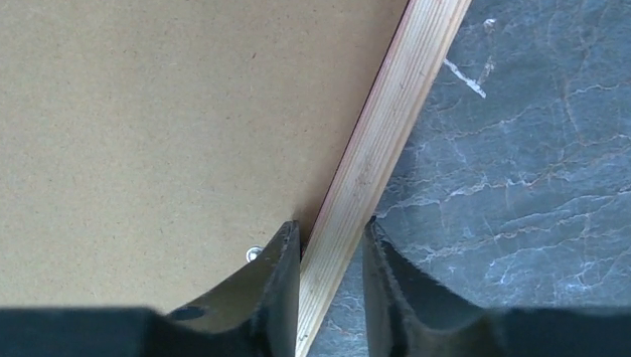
What's the range from the camera to point column 439, row 325 in mm?
65mm

What's the range from the camera to point column 140, row 209 in mm?
165mm

What's the range from the camera to point column 467, row 279 in mm?
165mm

